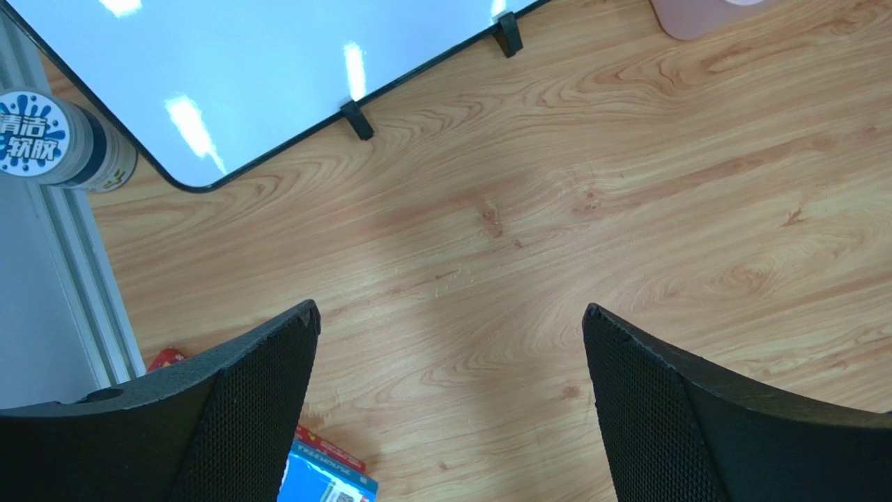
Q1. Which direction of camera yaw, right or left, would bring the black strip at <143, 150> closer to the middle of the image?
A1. left

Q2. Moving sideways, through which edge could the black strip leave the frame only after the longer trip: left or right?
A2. right

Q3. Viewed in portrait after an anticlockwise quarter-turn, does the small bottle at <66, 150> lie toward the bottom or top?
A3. bottom

